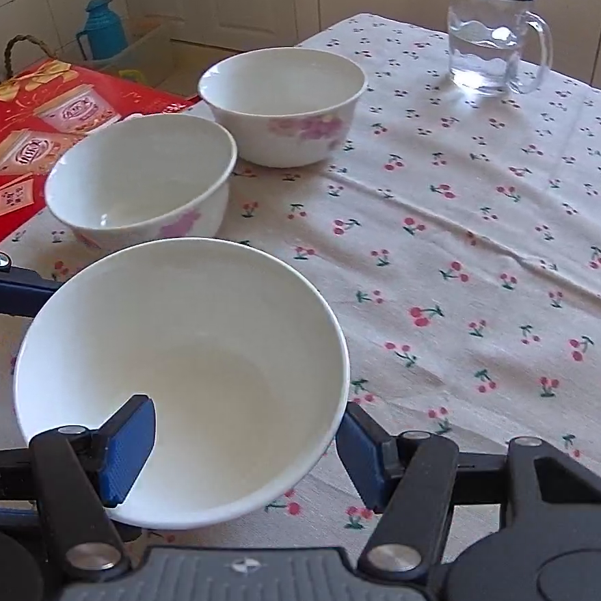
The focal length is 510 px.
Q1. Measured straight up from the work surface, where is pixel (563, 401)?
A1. roughly 0.0 cm

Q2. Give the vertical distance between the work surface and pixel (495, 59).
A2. roughly 3.7 cm

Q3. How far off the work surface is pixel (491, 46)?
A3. roughly 4.8 cm

